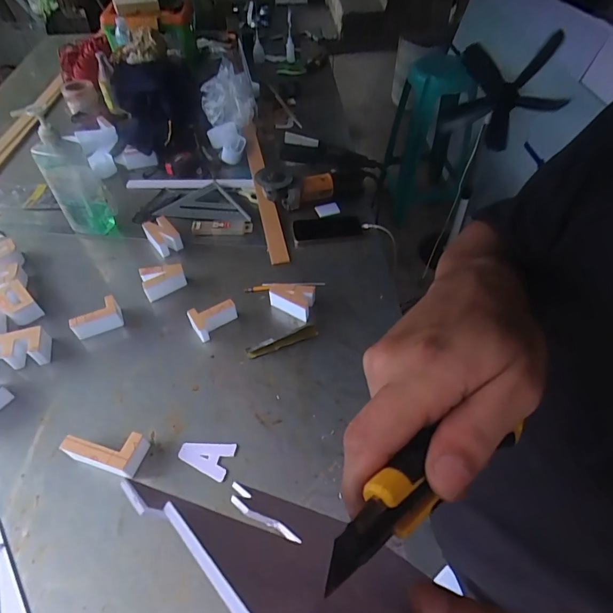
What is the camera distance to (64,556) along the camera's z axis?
1.788ft

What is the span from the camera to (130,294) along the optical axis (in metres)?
0.981

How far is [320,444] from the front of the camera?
2.092 feet

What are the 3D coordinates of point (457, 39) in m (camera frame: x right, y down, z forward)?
(0.808, -1.426, 2.152)

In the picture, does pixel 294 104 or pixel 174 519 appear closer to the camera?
pixel 174 519

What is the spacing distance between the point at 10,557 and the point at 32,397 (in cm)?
25.0

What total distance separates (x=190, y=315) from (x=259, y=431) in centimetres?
25.4

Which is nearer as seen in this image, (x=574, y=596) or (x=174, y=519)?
(x=174, y=519)

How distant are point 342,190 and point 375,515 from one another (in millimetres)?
933

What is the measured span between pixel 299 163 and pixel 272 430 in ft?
2.529

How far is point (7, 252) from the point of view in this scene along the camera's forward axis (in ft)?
2.957

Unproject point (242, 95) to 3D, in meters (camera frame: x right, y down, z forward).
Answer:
(-0.190, -0.624, 1.194)

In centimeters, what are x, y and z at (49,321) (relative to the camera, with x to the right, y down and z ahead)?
(-52.1, 3.1, 81.7)

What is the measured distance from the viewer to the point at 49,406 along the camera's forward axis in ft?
2.262

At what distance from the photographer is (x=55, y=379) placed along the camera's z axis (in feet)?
2.381

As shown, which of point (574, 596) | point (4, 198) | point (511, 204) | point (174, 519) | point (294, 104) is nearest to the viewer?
point (174, 519)

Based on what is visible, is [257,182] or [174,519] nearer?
[174,519]

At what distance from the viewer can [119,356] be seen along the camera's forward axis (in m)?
0.771

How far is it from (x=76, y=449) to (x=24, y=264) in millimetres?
529

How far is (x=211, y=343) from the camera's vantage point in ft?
2.522

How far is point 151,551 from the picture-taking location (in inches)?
21.54

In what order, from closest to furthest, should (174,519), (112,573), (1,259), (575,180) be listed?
(174,519) < (575,180) < (112,573) < (1,259)

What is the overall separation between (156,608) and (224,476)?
173mm
